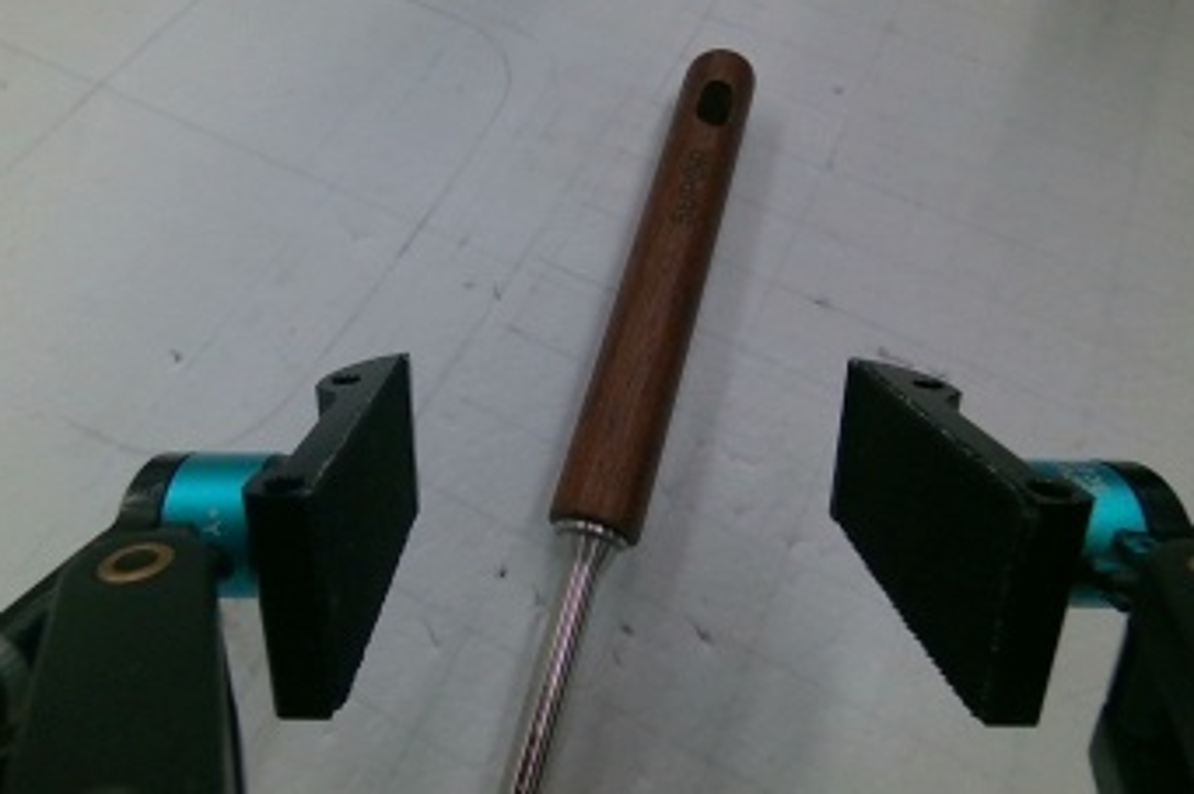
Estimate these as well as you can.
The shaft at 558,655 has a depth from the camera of 5in.
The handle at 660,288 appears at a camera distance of 6in.
